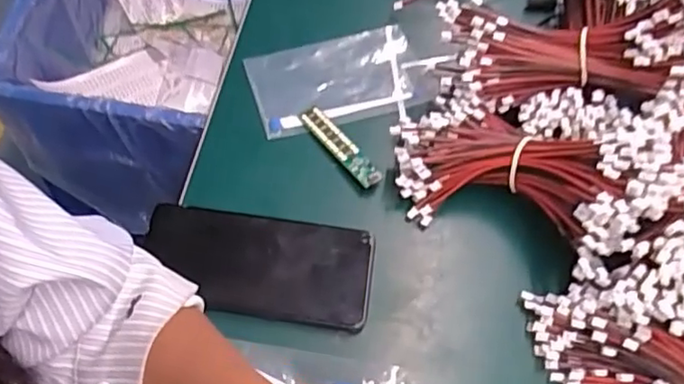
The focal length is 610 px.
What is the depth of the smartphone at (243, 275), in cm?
41.5
